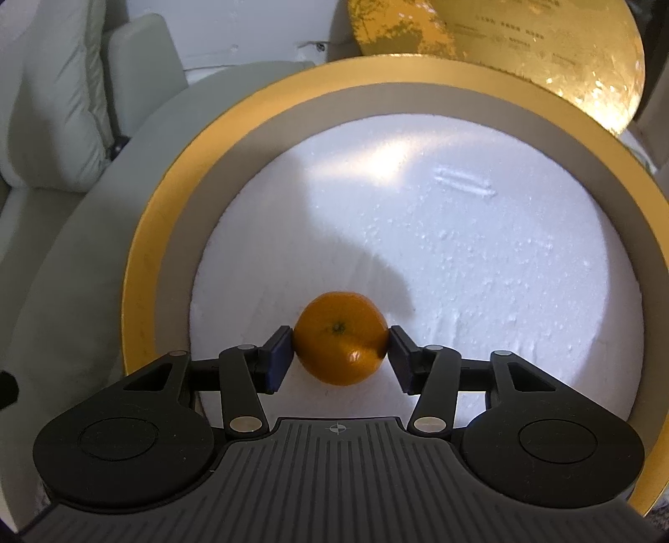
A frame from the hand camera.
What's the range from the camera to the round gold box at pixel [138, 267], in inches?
~5.4 in
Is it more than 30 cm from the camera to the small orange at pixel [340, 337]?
no
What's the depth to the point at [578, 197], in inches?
~8.5 in
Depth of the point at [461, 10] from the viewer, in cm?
~22.6 cm
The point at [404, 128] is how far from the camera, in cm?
~26.4 cm
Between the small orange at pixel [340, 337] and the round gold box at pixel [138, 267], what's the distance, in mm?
~110 mm
